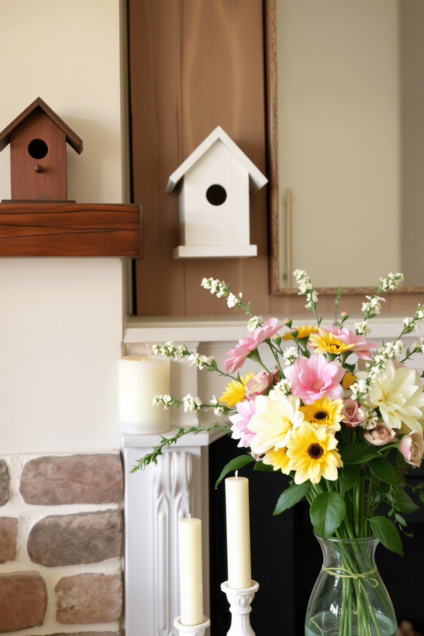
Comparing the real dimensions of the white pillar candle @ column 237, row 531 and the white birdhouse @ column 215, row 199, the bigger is the white birdhouse.
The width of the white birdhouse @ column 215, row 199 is 137 mm.
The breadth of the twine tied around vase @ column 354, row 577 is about 78 mm.
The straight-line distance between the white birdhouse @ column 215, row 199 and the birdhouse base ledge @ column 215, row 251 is 102 mm.
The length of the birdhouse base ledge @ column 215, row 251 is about 141 mm.
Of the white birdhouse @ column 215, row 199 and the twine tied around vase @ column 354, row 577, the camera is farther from the white birdhouse.
